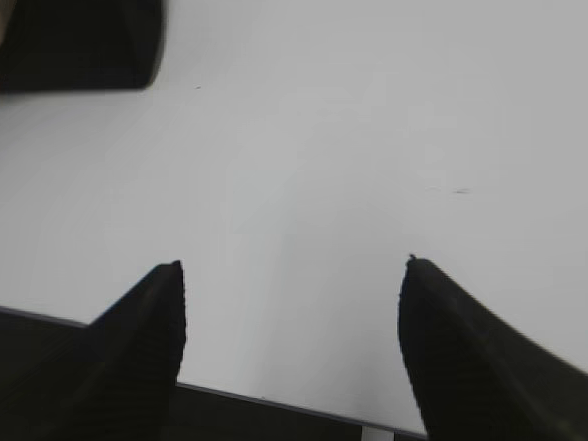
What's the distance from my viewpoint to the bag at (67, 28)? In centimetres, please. 38.9 cm.
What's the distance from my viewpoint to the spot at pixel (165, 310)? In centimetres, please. 10.4 cm.
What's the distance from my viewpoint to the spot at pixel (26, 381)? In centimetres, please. 7.4 cm.
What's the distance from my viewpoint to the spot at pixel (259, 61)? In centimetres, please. 47.1 cm.
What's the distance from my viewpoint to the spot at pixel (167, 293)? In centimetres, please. 10.5 cm.
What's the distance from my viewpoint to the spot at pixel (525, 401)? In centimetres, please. 6.6 cm.
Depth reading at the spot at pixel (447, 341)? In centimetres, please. 9.2 cm.
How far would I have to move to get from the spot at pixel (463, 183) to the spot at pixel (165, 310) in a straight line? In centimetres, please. 35.5 cm.
